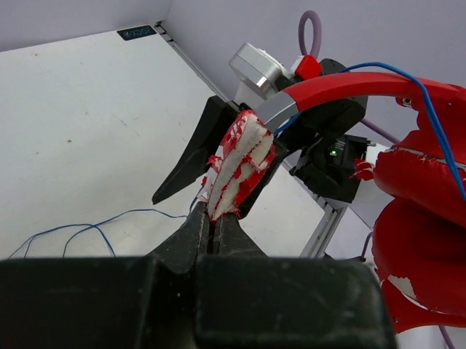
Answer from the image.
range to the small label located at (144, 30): 29 in
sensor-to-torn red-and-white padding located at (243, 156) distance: 4 in
